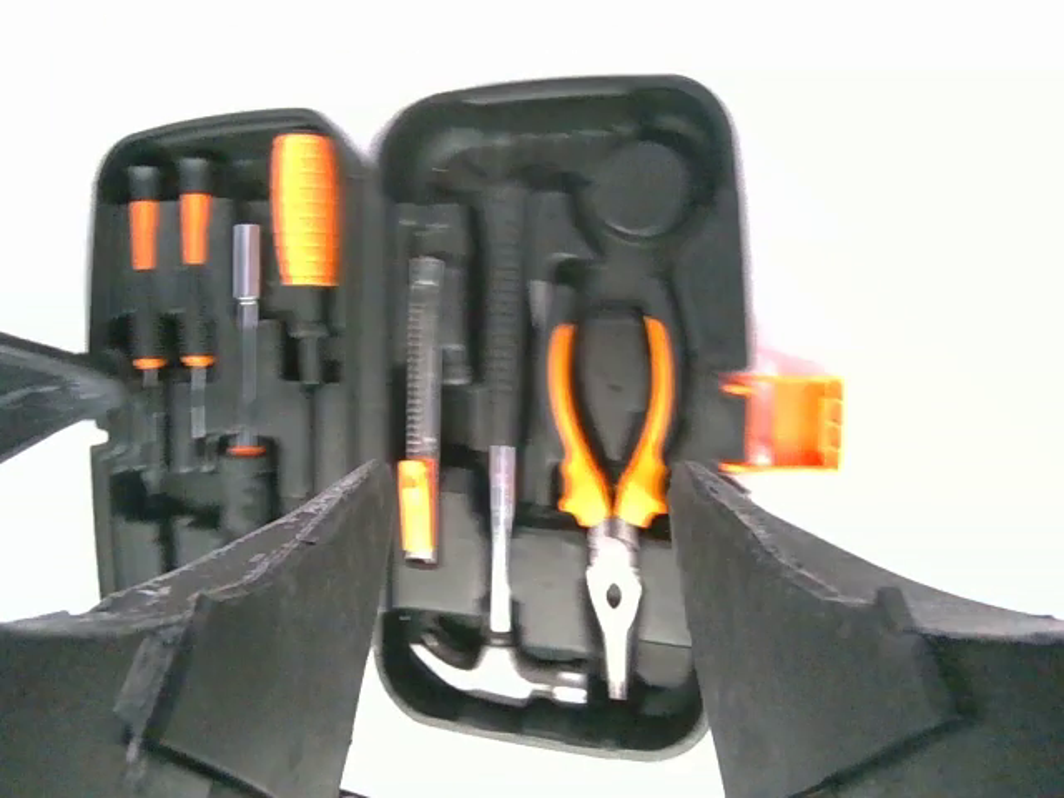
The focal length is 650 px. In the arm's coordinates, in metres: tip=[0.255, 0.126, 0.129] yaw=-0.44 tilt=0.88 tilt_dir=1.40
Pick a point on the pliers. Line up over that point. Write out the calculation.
Pliers: at (610, 516)
Going straight down, the gripper lands at: (613, 427)
Offset right in the picture ≈ 0.000 m
Offset up in the picture ≈ -0.033 m
Picture right, in the arm's axes = (cos(yaw), sin(yaw)) = (cos(-0.44), sin(-0.44)) = (0.905, -0.426)
Picture up, in the arm's axes = (-sin(yaw), cos(yaw)) = (0.426, 0.905)
Move = offset right × picture right + offset up × picture up = 0.000 × (0.905, -0.426) + (-0.033) × (0.426, 0.905) = (-0.014, -0.030) m
New position = tip + move = (0.255, 0.126) + (-0.014, -0.030) = (0.241, 0.096) m
Length of the move = √((-0.014)² + (-0.030)²) = 0.033 m
Lined up to begin with (within 0.02 m)? 0.033 ≥ 0.02, so no
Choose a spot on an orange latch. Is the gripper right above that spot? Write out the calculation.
Orange latch: at (792, 411)
Going straight down, the gripper lands at: (613, 427)
Offset right in the picture ≈ 0.065 m
Offset up in the picture ≈ 0.007 m
Picture right, in the arm's axes = (cos(yaw), sin(yaw)) = (cos(-0.44), sin(-0.44)) = (0.905, -0.426)
Picture up, in the arm's axes = (-sin(yaw), cos(yaw)) = (0.426, 0.905)
Move = offset right × picture right + offset up × picture up = 0.065 × (0.905, -0.426) + 0.007 × (0.426, 0.905) = (0.062, -0.021) m
New position = tip + move = (0.255, 0.126) + (0.062, -0.021) = (0.317, 0.105) m
Length of the move = √(0.062² + (-0.021)²) = 0.065 m
Lined up (within 0.02 m)? 0.065 ≥ 0.02, so no
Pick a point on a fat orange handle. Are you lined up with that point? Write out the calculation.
Fat orange handle: at (305, 173)
Going straight down, the gripper lands at: (613, 427)
Offset right in the picture ≈ -0.128 m
Offset up in the picture ≈ 0.103 m
Picture right, in the arm's axes = (cos(yaw), sin(yaw)) = (cos(-0.44), sin(-0.44)) = (0.905, -0.426)
Picture up, in the arm's axes = (-sin(yaw), cos(yaw)) = (0.426, 0.905)
Move = offset right × picture right + offset up × picture up = -0.128 × (0.905, -0.426) + 0.103 × (0.426, 0.905) = (-0.072, 0.148) m
New position = tip + move = (0.255, 0.126) + (-0.072, 0.148) = (0.183, 0.274) m
Length of the move = √((-0.072)² + 0.148²) = 0.165 m
Lined up (within 0.02 m)? 0.165 ≥ 0.02, so no
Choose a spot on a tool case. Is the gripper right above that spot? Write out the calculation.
Tool case: at (622, 170)
Going straight down, the gripper lands at: (613, 427)
Offset right in the picture ≈ 0.002 m
Offset up in the picture ≈ 0.098 m
Picture right, in the arm's axes = (cos(yaw), sin(yaw)) = (cos(-0.44), sin(-0.44)) = (0.905, -0.426)
Picture up, in the arm's axes = (-sin(yaw), cos(yaw)) = (0.426, 0.905)
Move = offset right × picture right + offset up × picture up = 0.002 × (0.905, -0.426) + 0.098 × (0.426, 0.905) = (0.044, 0.088) m
New position = tip + move = (0.255, 0.126) + (0.044, 0.088) = (0.299, 0.214) m
Length of the move = √(0.044² + 0.088²) = 0.098 m
Lined up (within 0.02 m)? 0.098 ≥ 0.02, so no
